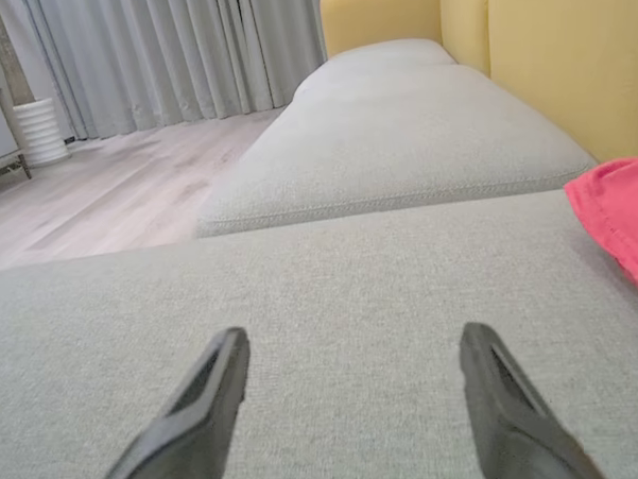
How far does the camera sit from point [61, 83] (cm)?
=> 393.8 cm
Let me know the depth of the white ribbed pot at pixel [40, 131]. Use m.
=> 3.276 m
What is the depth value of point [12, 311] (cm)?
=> 40.9 cm
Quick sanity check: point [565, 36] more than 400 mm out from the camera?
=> yes
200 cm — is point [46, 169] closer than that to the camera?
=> no
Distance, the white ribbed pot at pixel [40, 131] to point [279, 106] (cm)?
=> 151.4 cm
